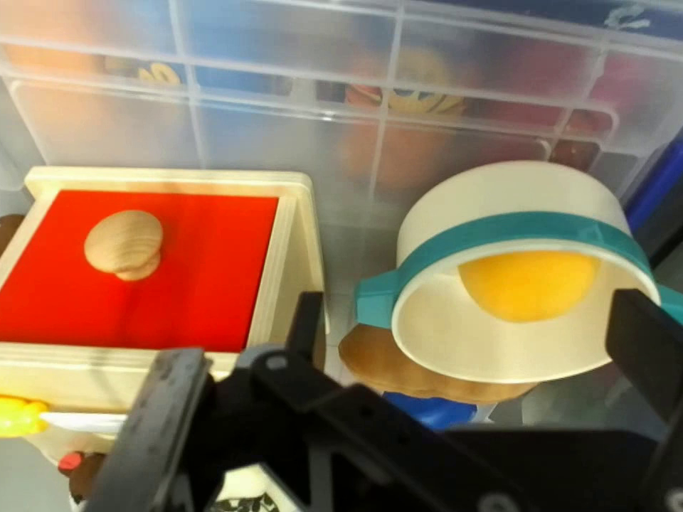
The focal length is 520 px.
The camera is separated from the spot at pixel (499, 65) by 21.3 centimetres.
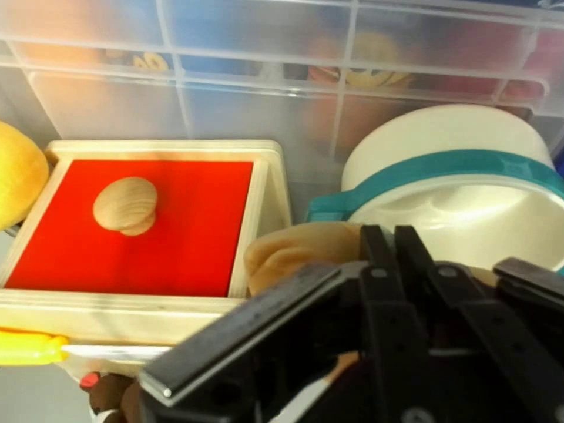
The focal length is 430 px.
The camera is separated from the spot at pixel (165, 249) by 22.8 centimetres.
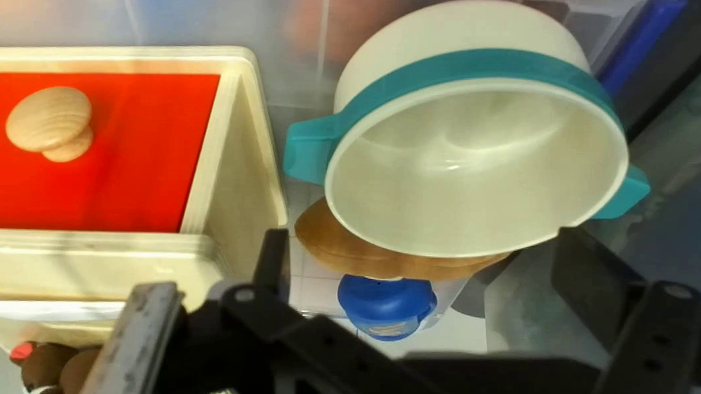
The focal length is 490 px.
The camera is separated from the spot at pixel (497, 102) by 23.1 centimetres.
